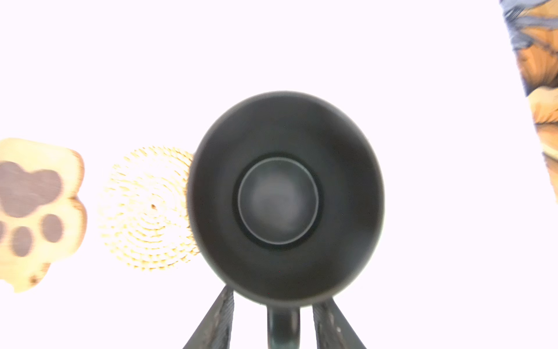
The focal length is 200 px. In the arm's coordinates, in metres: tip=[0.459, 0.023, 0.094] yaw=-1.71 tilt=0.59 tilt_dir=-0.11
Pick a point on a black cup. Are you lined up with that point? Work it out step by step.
Black cup: pixel (312, 195)
Going straight down, the gripper lands at: (271, 296)
Error right in the image ≈ 0.034 m
Error up in the image ≈ 0.050 m
Image right, in the arm's axes = (cos(yaw), sin(yaw)) = (cos(-1.71), sin(-1.71)) = (-0.139, -0.990)
Image up, in the arm's axes = (-sin(yaw), cos(yaw)) = (0.990, -0.139)
Move = error right · image right + error up · image up = 0.034 · (-0.139, -0.990) + 0.050 · (0.990, -0.139) = (0.045, -0.041) m
Target = tip + move = (0.459, 0.023) + (0.045, -0.041) = (0.504, -0.018) m
Length of the move = √(0.045² + (-0.041)²) = 0.061 m
Lined up (within 0.02 m)? 0.061 ≥ 0.02, so no
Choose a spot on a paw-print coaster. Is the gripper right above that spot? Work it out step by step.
Paw-print coaster: pixel (43, 217)
Going straight down, the gripper lands at: (271, 296)
Error right in the image ≈ -0.201 m
Error up in the image ≈ 0.033 m
Image right, in the arm's axes = (cos(yaw), sin(yaw)) = (cos(-1.71), sin(-1.71)) = (-0.139, -0.990)
Image up, in the arm's axes = (-sin(yaw), cos(yaw)) = (0.990, -0.139)
Move = error right · image right + error up · image up = -0.201 · (-0.139, -0.990) + 0.033 · (0.990, -0.139) = (0.061, 0.194) m
Target = tip + move = (0.459, 0.023) + (0.061, 0.194) = (0.520, 0.217) m
Length of the move = √(0.061² + 0.194²) = 0.203 m
Lined up (within 0.02 m)? 0.203 ≥ 0.02, so no
